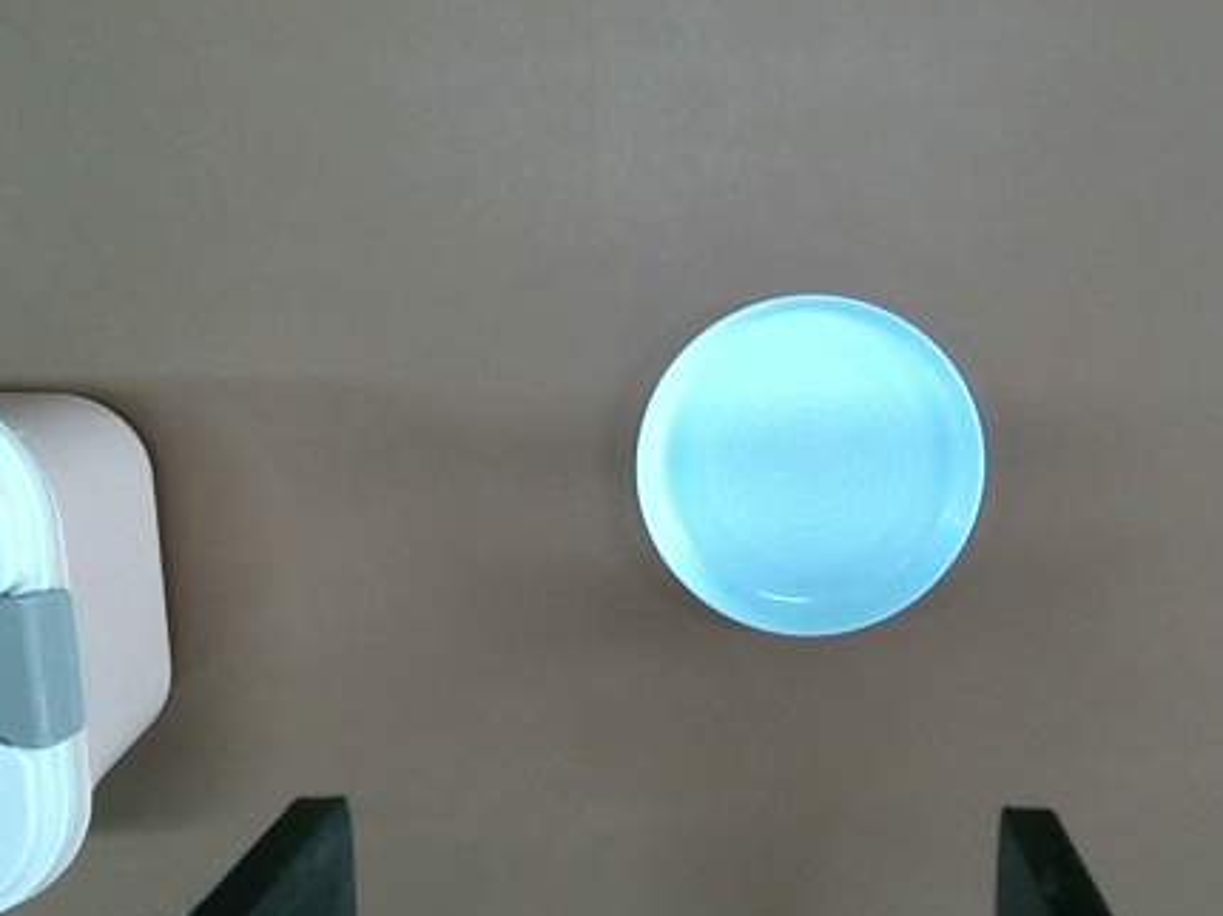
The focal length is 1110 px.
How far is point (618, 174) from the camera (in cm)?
57.3
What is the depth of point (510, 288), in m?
0.581
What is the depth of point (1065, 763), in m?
0.634
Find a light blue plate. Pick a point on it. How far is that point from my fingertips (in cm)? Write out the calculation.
Where the fingertips would meet: pixel (685, 832), depth ≈ 16.4 cm
Light blue plate: pixel (812, 442), depth ≈ 59.6 cm
Forward = object depth - fingertip depth = 59.6 - 16.4 = 43.2 cm
Right of the fingertips ≈ 4.0 cm
Down from the fingertips ≈ -5.4 cm
Straight-line distance = sqrt(forward^2 + right^2 + down^2) = sqrt(43.2^2 + 4.0^2 + (-5.4)^2) = 43.7 cm
